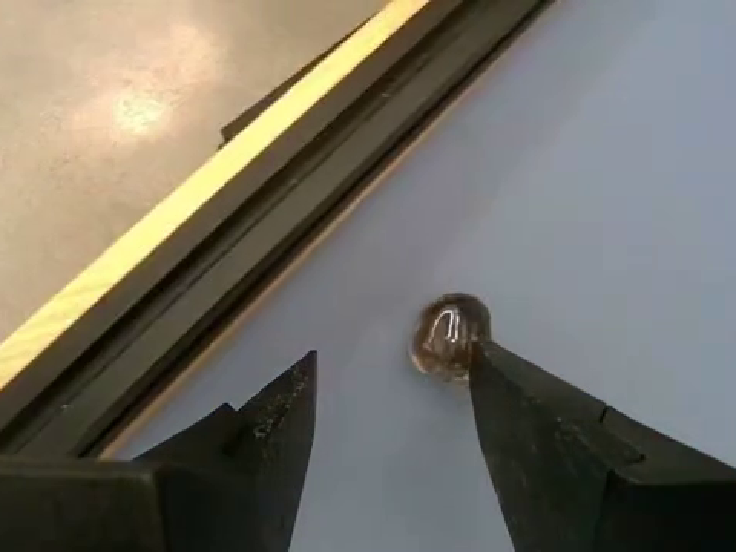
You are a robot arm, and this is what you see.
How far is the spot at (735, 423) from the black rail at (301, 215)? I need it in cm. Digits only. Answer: 11.9
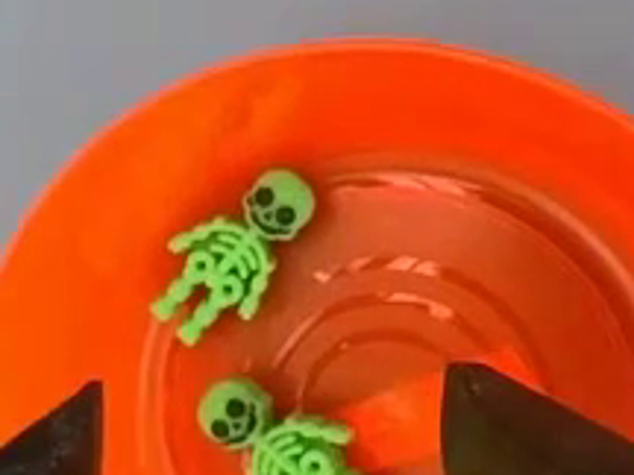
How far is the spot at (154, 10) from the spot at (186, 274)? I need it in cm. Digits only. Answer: 5.3
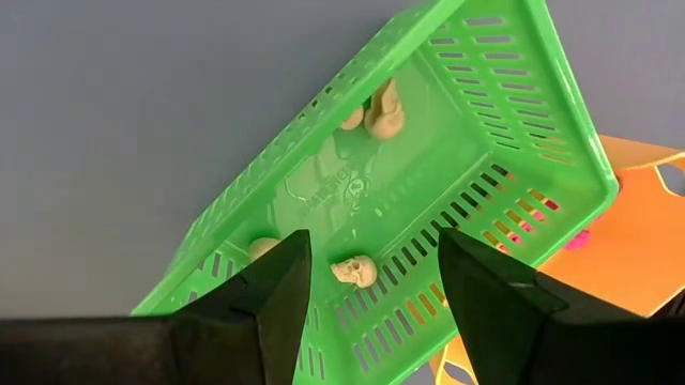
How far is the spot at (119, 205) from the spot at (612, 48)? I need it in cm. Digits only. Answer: 24.0
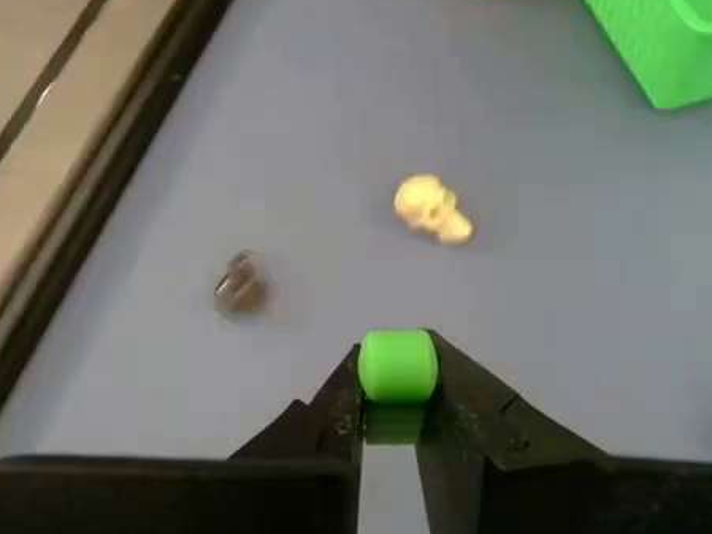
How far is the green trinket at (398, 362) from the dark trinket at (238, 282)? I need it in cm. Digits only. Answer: 13.8
